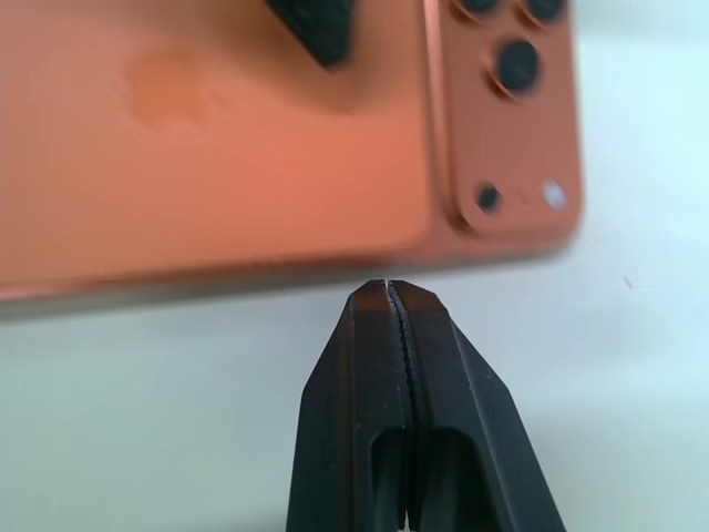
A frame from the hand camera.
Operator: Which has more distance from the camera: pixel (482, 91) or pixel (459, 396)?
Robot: Pixel (482, 91).
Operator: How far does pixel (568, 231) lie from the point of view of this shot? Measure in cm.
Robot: 11.9 centimeters.
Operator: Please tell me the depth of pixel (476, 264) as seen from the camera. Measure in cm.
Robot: 11.3 centimeters.
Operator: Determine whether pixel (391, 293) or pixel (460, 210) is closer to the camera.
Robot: Pixel (391, 293).
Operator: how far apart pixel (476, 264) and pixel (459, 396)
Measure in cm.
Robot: 5.8 centimeters.
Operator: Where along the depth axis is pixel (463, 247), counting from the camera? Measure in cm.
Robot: 11.1 centimeters.
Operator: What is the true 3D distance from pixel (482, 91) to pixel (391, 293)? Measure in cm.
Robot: 6.2 centimeters.
